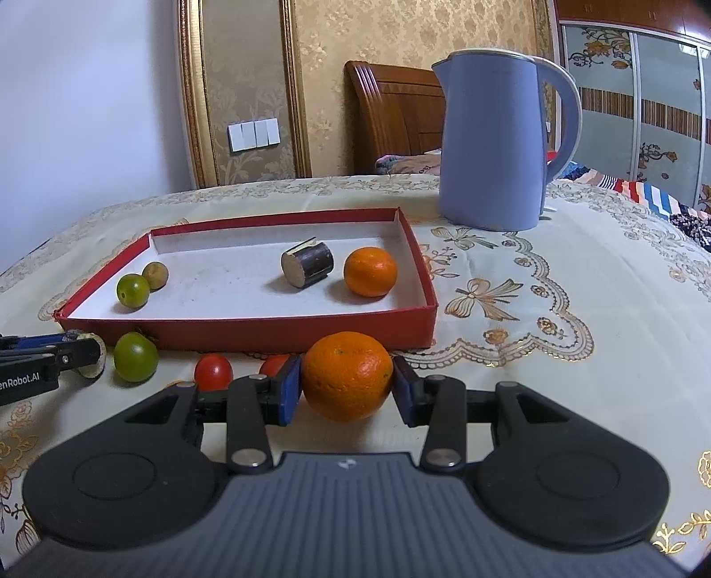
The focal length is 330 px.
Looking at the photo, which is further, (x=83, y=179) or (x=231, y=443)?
(x=83, y=179)

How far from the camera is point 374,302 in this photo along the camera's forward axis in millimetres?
264

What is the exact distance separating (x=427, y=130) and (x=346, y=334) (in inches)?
56.26

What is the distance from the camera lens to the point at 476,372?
0.190 meters

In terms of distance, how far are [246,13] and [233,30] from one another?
8.2 centimetres

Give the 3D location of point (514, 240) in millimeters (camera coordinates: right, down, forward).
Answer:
(199, -51, 356)

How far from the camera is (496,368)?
0.624 ft

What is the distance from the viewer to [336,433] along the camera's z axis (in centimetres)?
16.3

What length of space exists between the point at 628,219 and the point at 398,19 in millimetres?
1344

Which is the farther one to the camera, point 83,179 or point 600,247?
point 83,179

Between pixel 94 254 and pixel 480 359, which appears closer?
pixel 480 359

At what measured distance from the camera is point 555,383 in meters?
0.170

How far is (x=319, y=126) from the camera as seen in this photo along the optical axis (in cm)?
115.8

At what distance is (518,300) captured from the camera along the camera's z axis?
249 millimetres

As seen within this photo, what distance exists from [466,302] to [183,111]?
994 mm

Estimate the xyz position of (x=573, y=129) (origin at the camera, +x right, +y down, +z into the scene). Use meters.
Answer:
(0.307, -0.208, 0.335)

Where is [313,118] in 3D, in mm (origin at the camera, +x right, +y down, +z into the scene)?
(-123, -615, 1132)

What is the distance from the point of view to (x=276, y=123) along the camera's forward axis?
101.3cm

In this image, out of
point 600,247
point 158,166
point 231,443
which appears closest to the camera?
point 231,443

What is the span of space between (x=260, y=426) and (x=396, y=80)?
57.34 inches

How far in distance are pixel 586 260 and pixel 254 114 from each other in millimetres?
1022

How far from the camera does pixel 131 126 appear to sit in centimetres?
80.5

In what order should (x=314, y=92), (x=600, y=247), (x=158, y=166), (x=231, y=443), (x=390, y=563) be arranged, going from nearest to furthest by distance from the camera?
(x=390, y=563) < (x=231, y=443) < (x=600, y=247) < (x=158, y=166) < (x=314, y=92)
